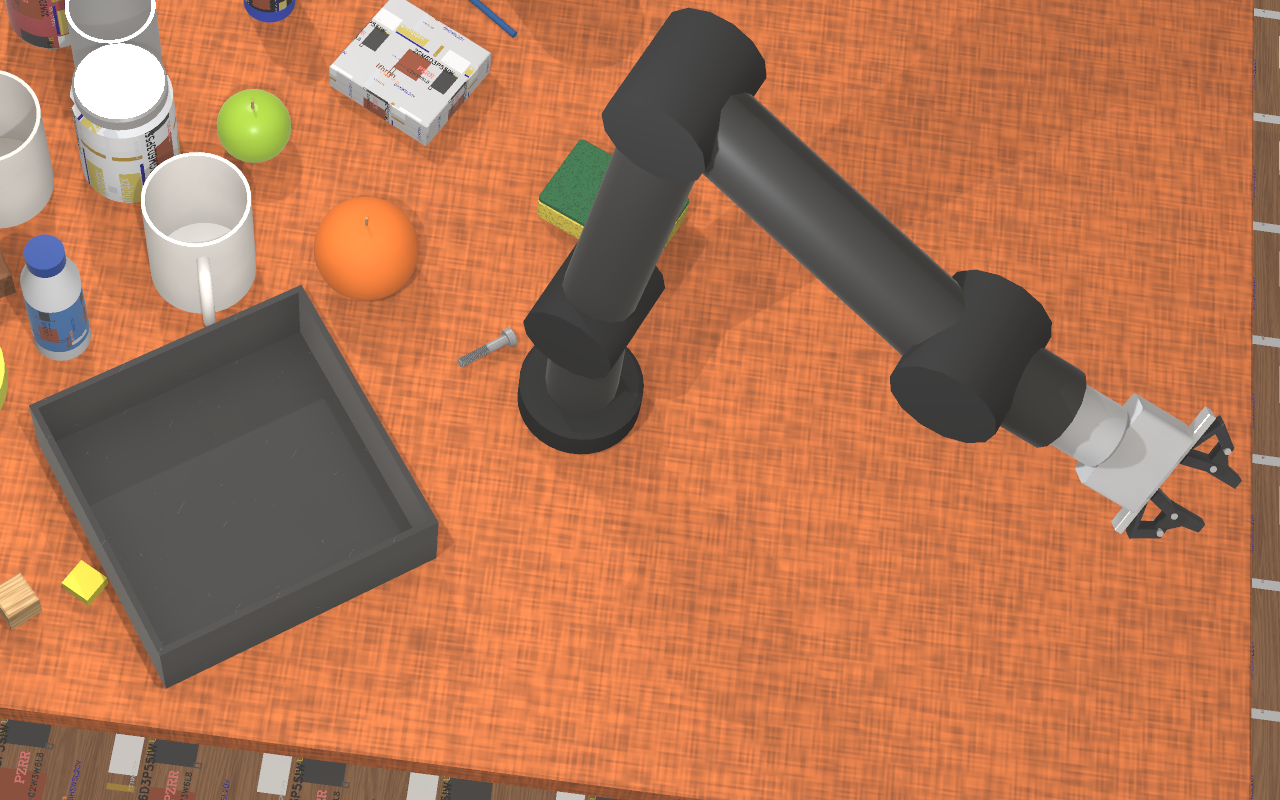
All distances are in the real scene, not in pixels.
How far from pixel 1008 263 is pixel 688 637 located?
1.431ft

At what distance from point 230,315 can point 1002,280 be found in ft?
2.364

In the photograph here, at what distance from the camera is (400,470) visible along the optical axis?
6.655 feet

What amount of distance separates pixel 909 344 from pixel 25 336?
0.787 meters

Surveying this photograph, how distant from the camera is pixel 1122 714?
2.069m

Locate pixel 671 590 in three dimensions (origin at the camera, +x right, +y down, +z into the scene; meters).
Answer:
(0.024, 0.147, 2.080)

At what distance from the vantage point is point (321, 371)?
213.1 centimetres

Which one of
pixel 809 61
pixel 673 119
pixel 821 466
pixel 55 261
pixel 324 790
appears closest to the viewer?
pixel 673 119

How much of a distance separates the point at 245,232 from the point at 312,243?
0.368 feet

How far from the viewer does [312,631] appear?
2.038m

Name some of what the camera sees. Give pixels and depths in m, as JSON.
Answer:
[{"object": "block", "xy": [18, 601], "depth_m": 1.998}, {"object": "jar", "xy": [122, 118], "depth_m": 2.074}]

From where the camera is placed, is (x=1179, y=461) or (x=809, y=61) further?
(x=809, y=61)

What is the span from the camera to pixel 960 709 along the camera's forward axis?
6.753ft

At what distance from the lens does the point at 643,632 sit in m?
2.062

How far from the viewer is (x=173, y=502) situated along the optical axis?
2.070 metres

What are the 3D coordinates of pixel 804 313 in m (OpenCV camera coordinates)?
(0.135, -0.071, 2.198)

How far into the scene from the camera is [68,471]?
200.2 centimetres

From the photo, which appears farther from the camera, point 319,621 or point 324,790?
point 324,790
